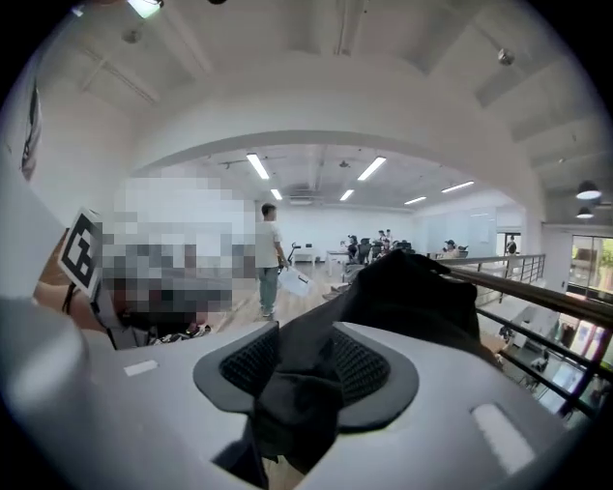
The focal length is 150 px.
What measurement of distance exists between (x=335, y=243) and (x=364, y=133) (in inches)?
198.59

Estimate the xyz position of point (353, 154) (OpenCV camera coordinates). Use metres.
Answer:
(1.286, -2.499, 3.562)

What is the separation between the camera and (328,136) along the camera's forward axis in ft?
3.832

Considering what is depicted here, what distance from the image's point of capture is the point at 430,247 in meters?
4.805

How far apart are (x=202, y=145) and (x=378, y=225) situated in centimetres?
638.4

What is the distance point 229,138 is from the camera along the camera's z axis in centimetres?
108.0

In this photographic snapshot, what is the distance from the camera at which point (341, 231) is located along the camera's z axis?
5984 mm

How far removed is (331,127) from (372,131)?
39.5 centimetres

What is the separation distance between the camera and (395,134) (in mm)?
1102

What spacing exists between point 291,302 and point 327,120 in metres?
3.226

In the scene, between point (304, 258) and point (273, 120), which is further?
point (304, 258)

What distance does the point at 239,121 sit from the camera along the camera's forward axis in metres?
1.054

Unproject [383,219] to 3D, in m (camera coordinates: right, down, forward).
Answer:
(3.346, -1.104, 5.922)

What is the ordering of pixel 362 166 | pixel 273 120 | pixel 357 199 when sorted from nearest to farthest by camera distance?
pixel 273 120
pixel 362 166
pixel 357 199

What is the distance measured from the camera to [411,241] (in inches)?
233.75

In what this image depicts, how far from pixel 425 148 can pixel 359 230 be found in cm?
497.6

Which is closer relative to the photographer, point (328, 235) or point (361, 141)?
point (361, 141)

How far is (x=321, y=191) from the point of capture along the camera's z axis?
228.06 inches

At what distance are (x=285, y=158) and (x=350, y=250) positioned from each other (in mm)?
3072

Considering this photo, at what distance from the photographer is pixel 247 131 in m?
1.071

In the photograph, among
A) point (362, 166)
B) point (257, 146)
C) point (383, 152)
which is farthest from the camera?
point (362, 166)

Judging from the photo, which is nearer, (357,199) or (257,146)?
(257,146)

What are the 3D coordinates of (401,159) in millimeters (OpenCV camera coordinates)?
(2759, -2480, 3482)
